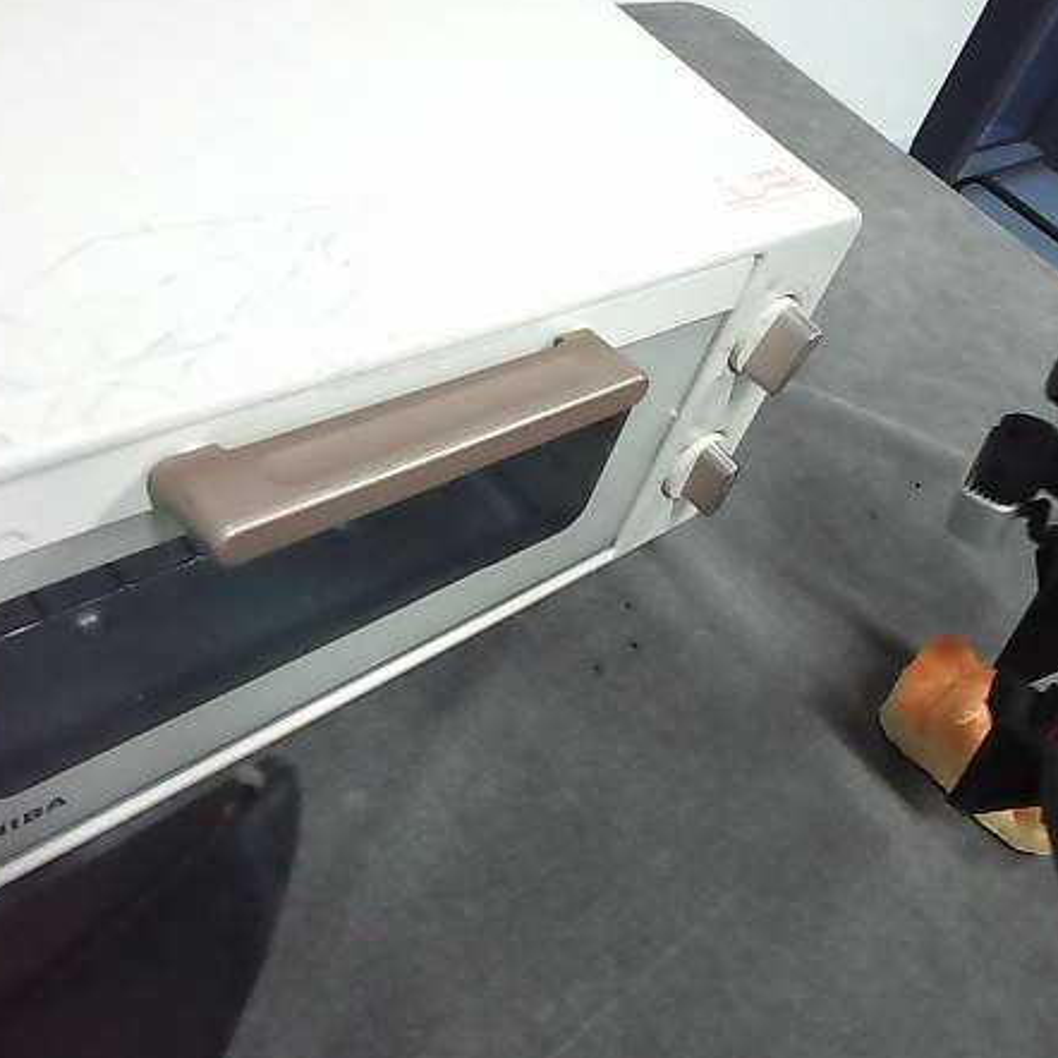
Prompt: Guess how far the handle is from the lens.
Response: Its depth is about 236 mm.

Prompt: Jaw opening for the handle?
Response: About 25 mm, judging by the image.

